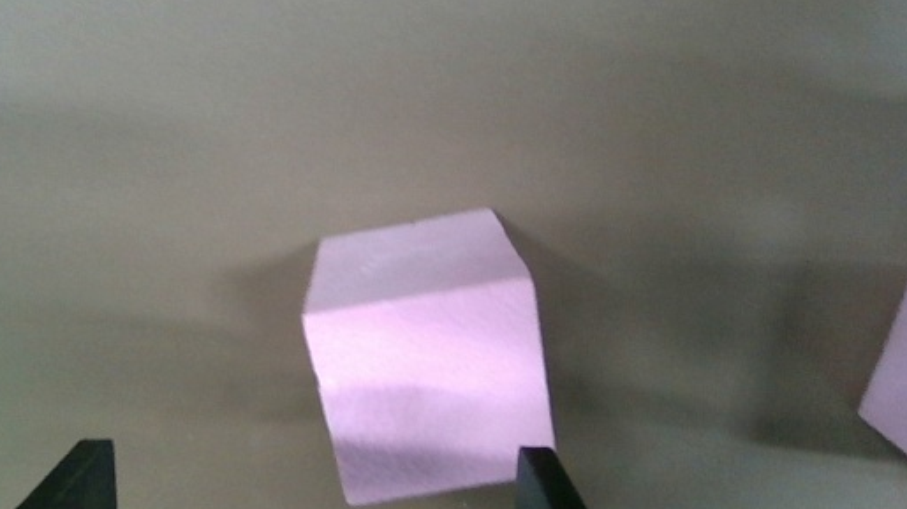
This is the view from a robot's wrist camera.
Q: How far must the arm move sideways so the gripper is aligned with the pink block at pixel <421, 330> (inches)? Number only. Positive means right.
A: +1.0
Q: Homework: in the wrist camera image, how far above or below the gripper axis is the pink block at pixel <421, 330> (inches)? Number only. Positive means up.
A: +1.3
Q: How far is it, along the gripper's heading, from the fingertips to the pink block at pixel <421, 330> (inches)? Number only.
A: 0.5
